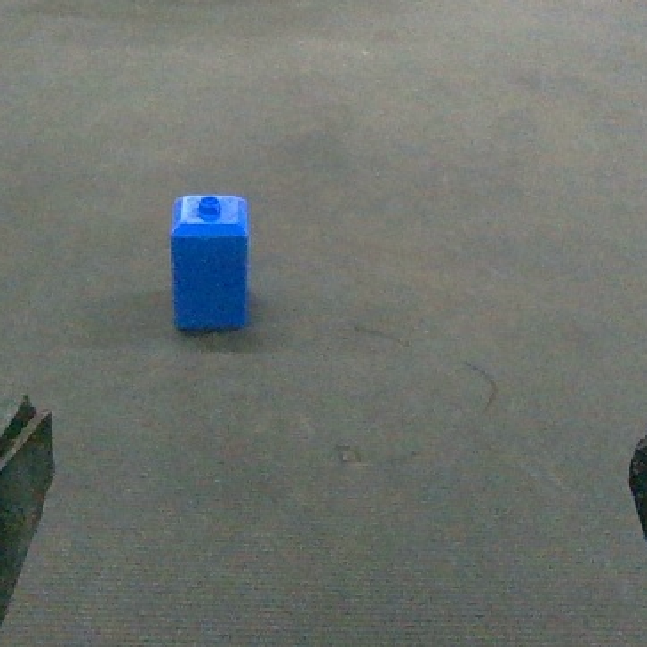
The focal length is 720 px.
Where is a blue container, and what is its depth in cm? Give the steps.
Location: (210, 223)
Edge pixels: (209, 196), (209, 329)
Apparent size = 329 − 196 = 133 px
Actual size ≈ 8.2 cm
Distance = focal length × actual size ÷ apparent size = 720 × 8.2 ÷ 133 = 44.4 cm
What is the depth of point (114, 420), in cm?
37.9
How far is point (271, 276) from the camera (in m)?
0.50
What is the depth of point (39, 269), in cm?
49.9
